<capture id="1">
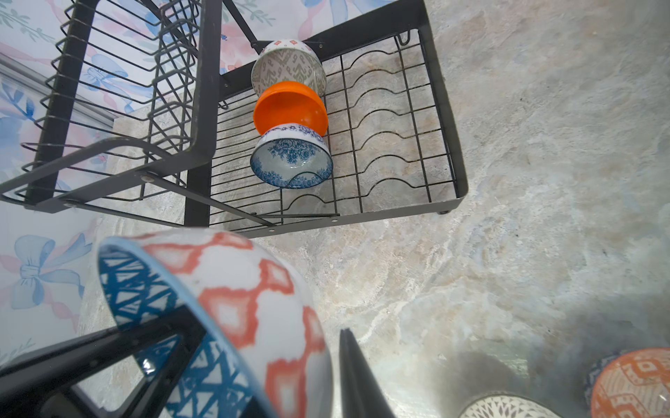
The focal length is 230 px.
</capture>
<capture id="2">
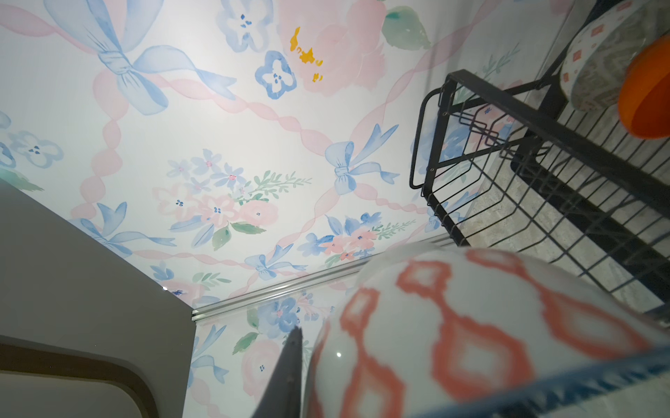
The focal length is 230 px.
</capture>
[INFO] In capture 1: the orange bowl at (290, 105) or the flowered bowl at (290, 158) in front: The orange bowl.
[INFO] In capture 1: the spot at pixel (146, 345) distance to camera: 0.117 m.
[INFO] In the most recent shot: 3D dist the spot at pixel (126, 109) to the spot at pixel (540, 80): 0.594 m.
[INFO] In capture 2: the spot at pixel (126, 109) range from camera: 0.352 m.
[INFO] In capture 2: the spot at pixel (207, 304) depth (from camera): 0.816 m.
